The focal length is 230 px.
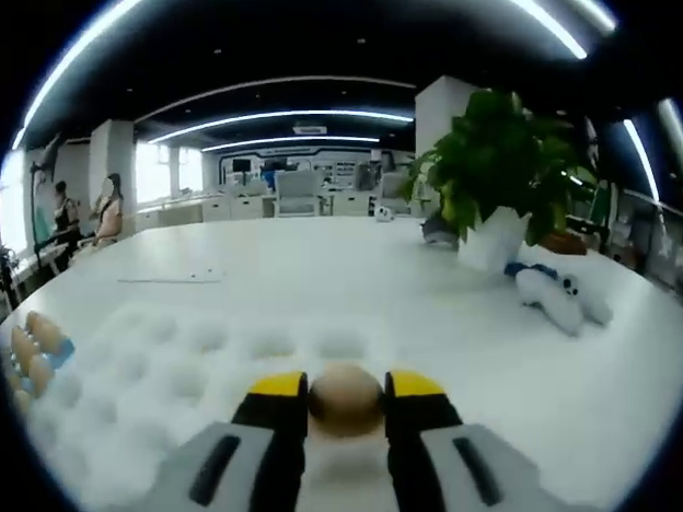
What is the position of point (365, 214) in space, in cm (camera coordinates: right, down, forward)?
(25.6, -45.1, 248.2)

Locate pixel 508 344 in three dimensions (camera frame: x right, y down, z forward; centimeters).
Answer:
(17.5, 9.1, 18.1)

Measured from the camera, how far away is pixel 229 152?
529.2cm

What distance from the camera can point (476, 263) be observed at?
0.372 meters

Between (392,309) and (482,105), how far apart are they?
0.352m

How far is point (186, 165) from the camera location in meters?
4.766

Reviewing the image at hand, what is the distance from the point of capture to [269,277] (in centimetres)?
34.4

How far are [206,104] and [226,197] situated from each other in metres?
2.650

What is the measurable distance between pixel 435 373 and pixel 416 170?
1.431 ft

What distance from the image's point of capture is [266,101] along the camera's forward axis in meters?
3.527

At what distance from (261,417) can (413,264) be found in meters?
0.377

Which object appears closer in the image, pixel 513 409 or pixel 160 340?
pixel 513 409

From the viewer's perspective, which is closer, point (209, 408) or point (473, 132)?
point (209, 408)

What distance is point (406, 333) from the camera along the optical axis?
21.5 centimetres

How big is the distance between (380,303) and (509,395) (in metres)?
0.182

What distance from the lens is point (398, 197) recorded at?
2.491 m

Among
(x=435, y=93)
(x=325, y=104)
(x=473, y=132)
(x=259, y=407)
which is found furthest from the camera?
(x=325, y=104)

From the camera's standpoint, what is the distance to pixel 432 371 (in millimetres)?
162

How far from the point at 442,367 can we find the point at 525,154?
31.4cm

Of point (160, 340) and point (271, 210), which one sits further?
point (271, 210)

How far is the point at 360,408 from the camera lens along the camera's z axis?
0.282 ft

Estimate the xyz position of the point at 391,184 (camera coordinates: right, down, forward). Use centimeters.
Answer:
(55.2, -80.7, 244.3)

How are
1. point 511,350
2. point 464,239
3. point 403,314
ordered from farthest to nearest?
point 464,239 > point 403,314 > point 511,350
